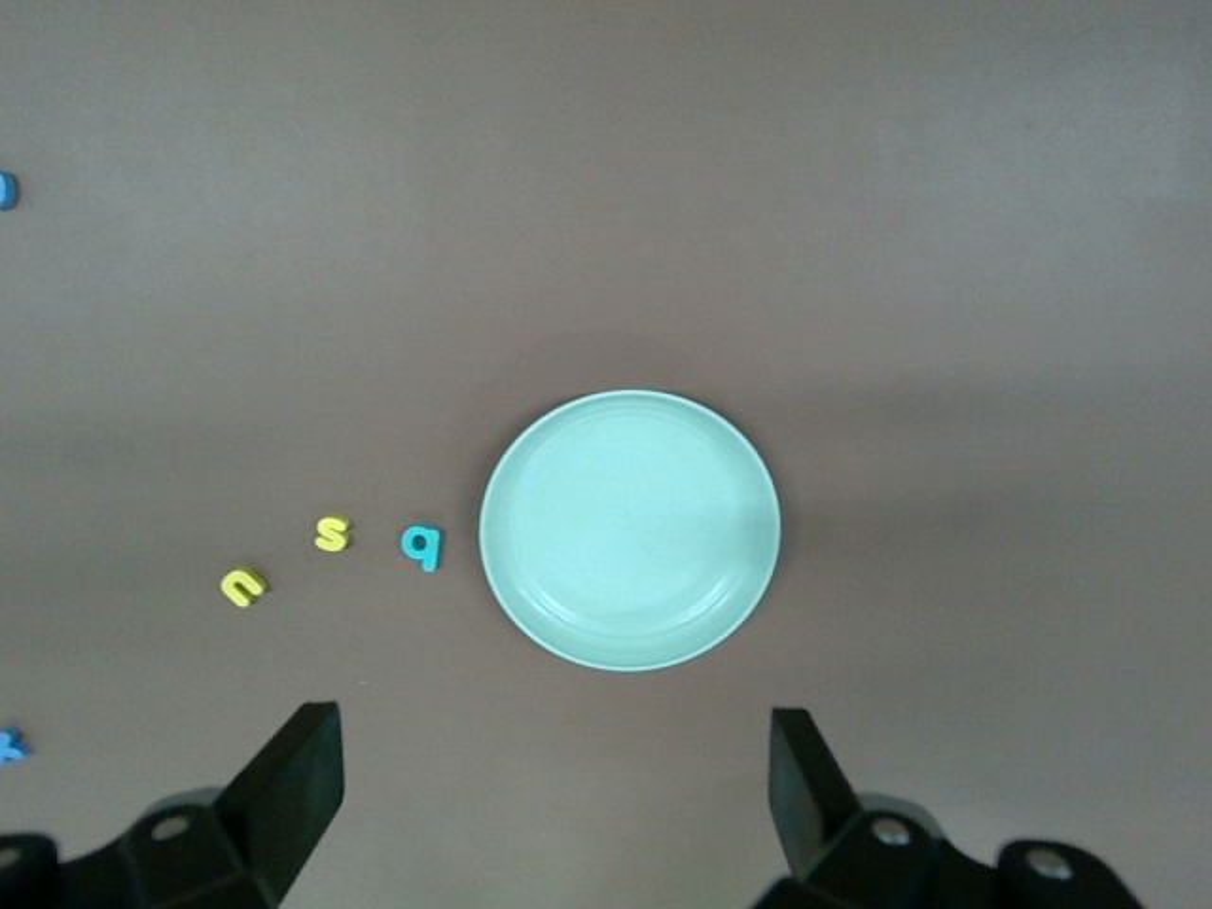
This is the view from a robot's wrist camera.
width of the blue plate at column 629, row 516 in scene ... 19.8 centimetres
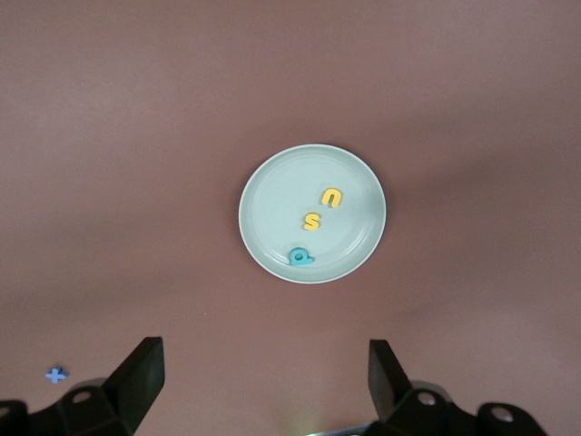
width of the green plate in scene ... 19.7 centimetres
